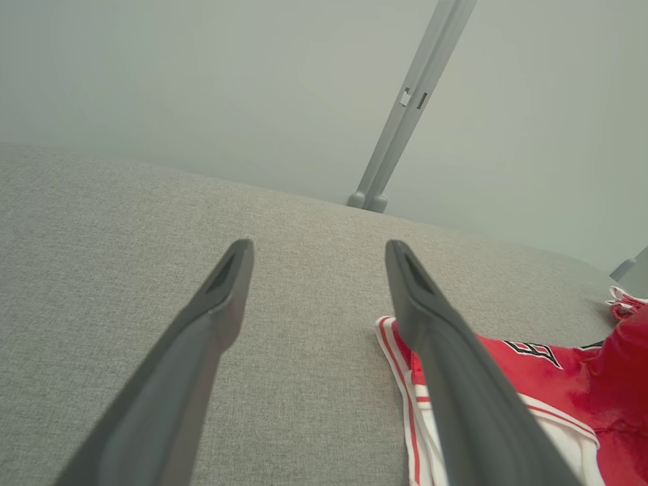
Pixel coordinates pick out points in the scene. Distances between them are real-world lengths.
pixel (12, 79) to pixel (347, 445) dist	73.1 cm.
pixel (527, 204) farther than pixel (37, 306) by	61.0 cm.
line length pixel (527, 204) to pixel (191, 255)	82.9 cm.
